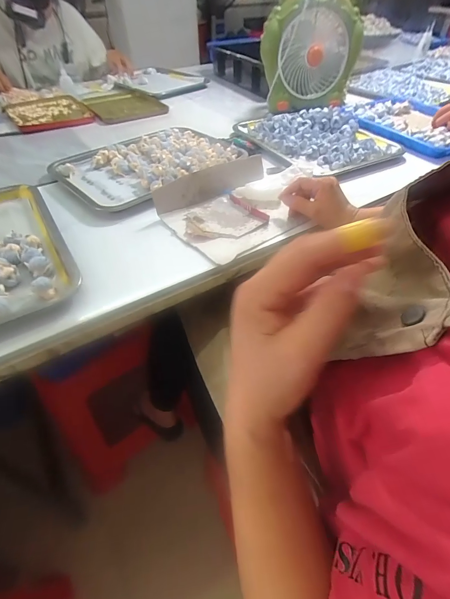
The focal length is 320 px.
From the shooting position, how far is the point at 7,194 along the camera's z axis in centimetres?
56.7

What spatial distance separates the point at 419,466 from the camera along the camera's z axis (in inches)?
4.94

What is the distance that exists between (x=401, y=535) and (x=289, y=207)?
46.8cm

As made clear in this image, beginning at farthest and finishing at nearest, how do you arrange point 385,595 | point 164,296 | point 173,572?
1. point 173,572
2. point 164,296
3. point 385,595

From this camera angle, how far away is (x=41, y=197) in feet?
1.824

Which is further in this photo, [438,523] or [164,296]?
[164,296]

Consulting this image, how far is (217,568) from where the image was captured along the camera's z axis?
0.929 metres

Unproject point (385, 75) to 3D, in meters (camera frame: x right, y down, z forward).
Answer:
(0.544, -0.758, 1.087)

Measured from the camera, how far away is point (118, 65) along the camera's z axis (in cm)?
168.2

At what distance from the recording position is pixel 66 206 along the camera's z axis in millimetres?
551

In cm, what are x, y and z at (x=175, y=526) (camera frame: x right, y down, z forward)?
(-15.2, 69.4, 98.3)

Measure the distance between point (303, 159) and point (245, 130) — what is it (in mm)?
206

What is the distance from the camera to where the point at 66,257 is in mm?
444

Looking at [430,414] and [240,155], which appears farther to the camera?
[240,155]

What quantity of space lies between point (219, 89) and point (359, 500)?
1336 mm

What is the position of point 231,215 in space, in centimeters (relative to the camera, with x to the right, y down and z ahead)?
(1.0, -14.0, 53.6)

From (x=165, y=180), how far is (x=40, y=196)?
21.8 cm

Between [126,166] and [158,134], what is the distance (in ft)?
0.494

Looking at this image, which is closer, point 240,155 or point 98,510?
point 240,155

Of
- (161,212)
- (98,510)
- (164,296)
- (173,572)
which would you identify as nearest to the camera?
(164,296)

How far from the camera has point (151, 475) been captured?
3.456ft

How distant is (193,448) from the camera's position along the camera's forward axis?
3.707ft

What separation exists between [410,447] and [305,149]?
0.711 metres
